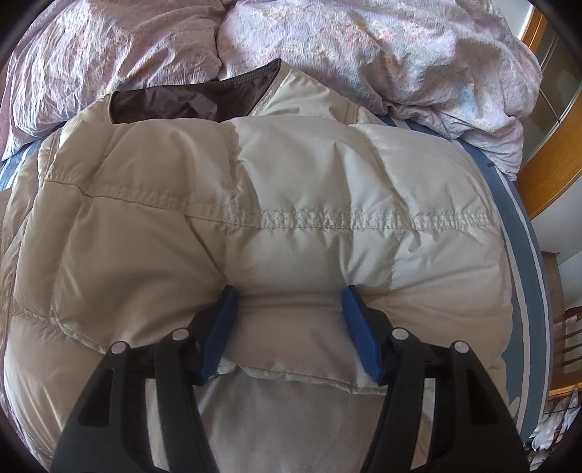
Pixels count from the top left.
The point at x=320, y=156: less than 4.9 centimeters from camera?
No.

Is the point at x=268, y=279 less than 16 centimeters from the camera?
Yes.

For the point at x=355, y=57 and the point at x=285, y=173, how much farther from the camera is the first, in cm? Just the number.
6.0

Camera-to-point at x=449, y=95 range, in cm? Just the number.
20.3

Is it the point at x=432, y=109 or the point at x=208, y=395 that's closer to the camera?
point at x=208, y=395

Please estimate how far the point at x=320, y=156 lies from the point at x=268, y=279. (Unit: cm) Just the number.
6.8

what's the real distance the point at x=432, y=109 to the point at x=449, y=95
(Unit: cm) Just the number.
4.1

